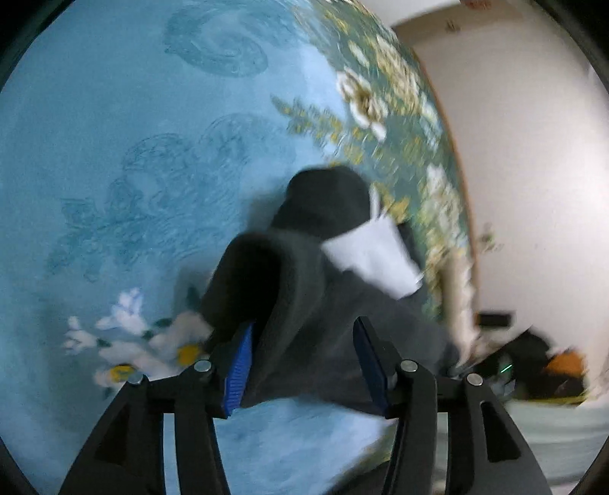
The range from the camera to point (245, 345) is 9.3 centimeters.
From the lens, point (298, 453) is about 22.8 centimeters away.
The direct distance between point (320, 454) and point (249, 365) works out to 28.0 centimeters.
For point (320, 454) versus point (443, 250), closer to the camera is point (320, 454).
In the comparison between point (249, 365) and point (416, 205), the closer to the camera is point (249, 365).
